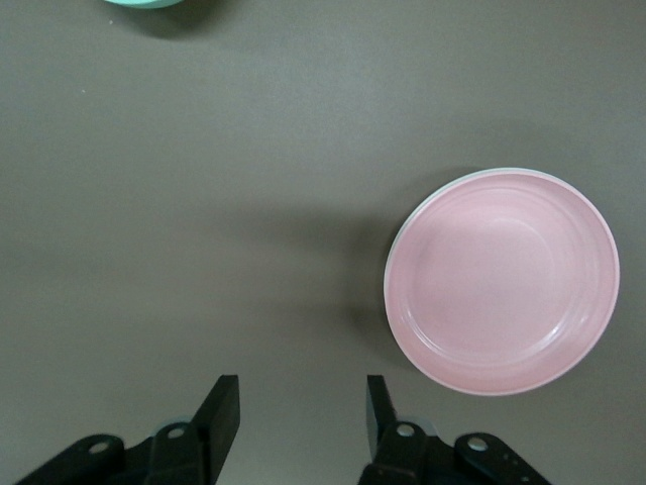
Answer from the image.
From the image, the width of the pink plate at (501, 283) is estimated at 7.7 inches.
